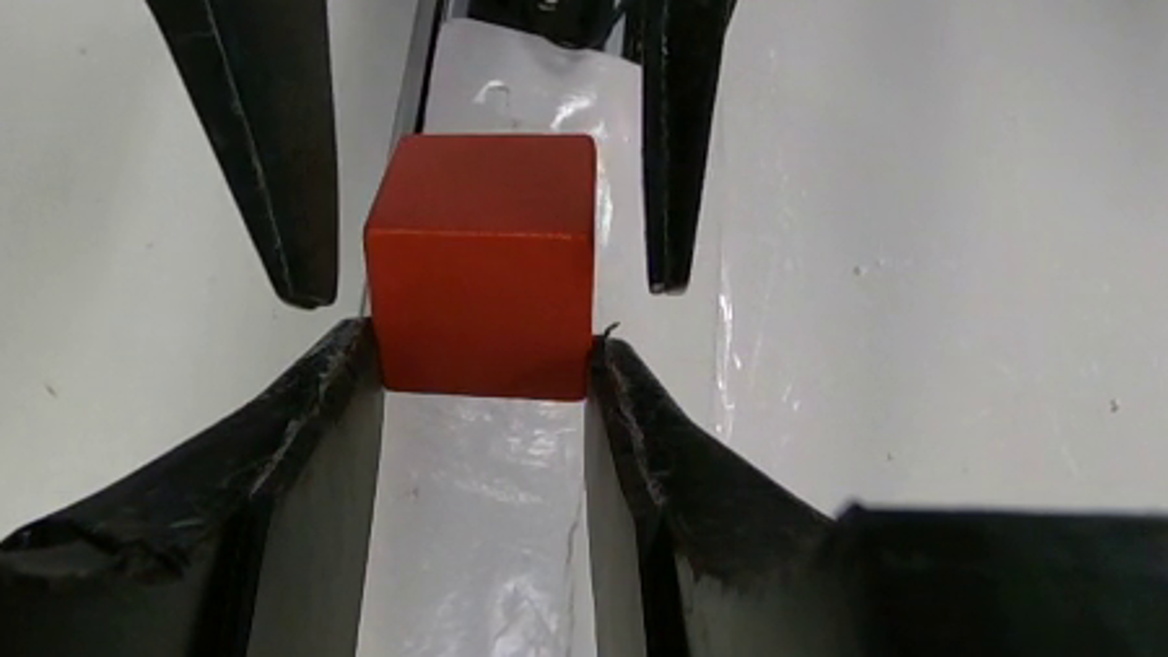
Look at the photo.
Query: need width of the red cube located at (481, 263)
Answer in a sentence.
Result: The red cube located at (481, 263) is approximately 1.2 in in width.
